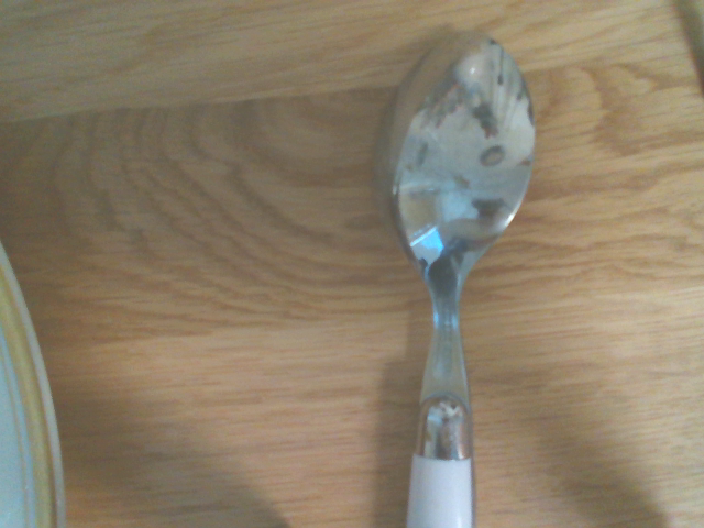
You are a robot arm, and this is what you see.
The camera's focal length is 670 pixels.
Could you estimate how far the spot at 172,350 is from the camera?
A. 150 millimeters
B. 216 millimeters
A
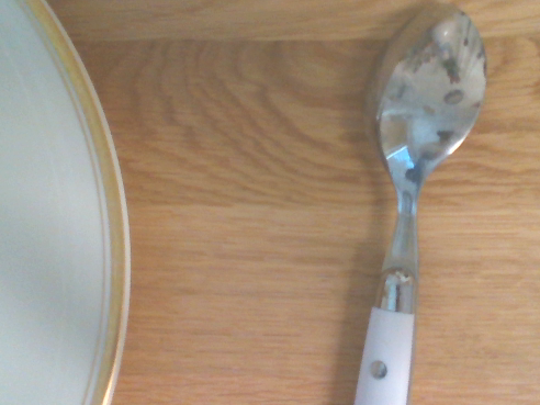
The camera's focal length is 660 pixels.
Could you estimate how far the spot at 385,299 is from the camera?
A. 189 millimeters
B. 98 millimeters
A
